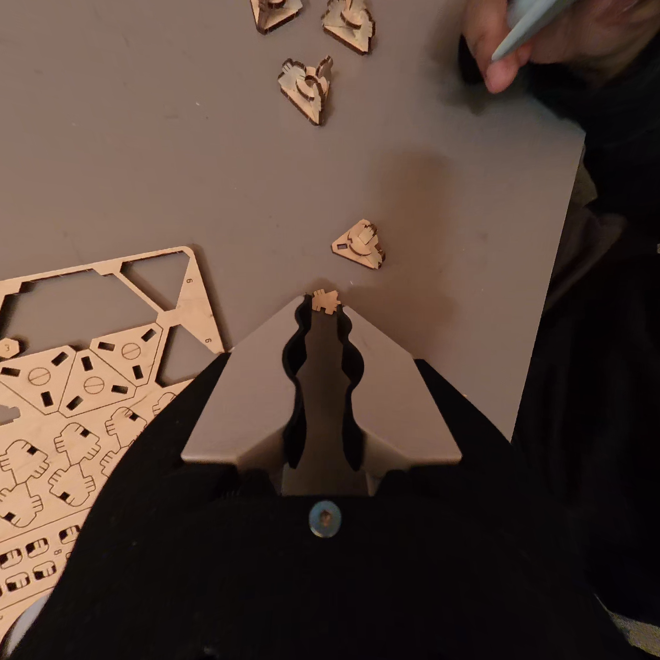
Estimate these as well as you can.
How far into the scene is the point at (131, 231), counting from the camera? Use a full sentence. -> The range from the camera to the point at (131, 231) is 5.3 in.
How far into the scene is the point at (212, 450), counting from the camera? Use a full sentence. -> The range from the camera to the point at (212, 450) is 2.6 in.
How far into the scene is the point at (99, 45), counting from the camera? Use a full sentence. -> The range from the camera to the point at (99, 45) is 5.3 in.
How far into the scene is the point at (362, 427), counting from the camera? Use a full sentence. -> The range from the camera to the point at (362, 427) is 2.8 in.
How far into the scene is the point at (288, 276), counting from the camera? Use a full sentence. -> The range from the camera to the point at (288, 276) is 6.0 in.
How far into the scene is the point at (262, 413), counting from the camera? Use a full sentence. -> The range from the camera to the point at (262, 413) is 2.9 in.
